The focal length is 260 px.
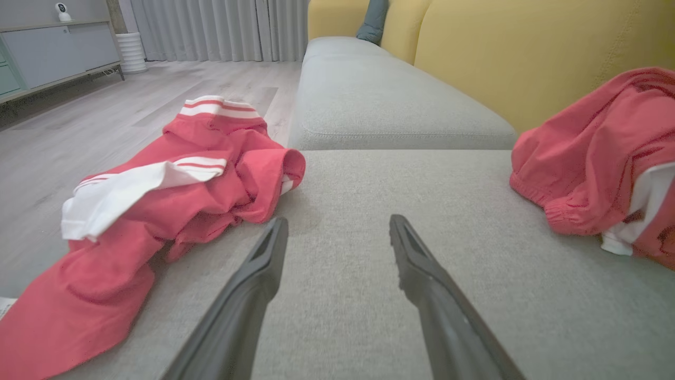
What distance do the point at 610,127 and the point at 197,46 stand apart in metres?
4.007

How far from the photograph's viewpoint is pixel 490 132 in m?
0.591

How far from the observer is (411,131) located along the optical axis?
0.571 metres

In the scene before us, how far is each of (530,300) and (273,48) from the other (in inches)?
149.47

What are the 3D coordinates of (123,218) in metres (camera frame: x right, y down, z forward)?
(-0.146, 0.012, 0.171)

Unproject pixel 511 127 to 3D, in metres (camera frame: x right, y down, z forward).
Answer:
(0.430, -0.183, 0.626)

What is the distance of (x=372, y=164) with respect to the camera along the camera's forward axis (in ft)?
1.167

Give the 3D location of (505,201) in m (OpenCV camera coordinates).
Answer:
(0.185, 0.000, 0.280)

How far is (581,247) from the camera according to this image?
22.4cm

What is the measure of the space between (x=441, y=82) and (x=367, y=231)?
0.896 metres

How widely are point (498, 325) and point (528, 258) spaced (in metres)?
0.078

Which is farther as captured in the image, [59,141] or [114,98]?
[114,98]

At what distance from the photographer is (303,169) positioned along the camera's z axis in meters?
0.250

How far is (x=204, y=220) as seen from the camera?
21.8cm

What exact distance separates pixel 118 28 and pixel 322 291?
11.948ft

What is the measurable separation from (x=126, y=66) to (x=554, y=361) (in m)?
3.594

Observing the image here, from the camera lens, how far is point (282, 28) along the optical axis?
313.5cm

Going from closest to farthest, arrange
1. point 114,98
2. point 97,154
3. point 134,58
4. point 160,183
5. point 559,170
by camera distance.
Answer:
point 160,183 < point 559,170 < point 97,154 < point 114,98 < point 134,58

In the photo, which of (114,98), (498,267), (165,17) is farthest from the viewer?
(165,17)

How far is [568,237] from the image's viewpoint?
0.771ft

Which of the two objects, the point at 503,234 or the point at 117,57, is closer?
the point at 503,234

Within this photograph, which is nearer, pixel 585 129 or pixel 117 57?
pixel 585 129

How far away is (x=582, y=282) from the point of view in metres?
0.196
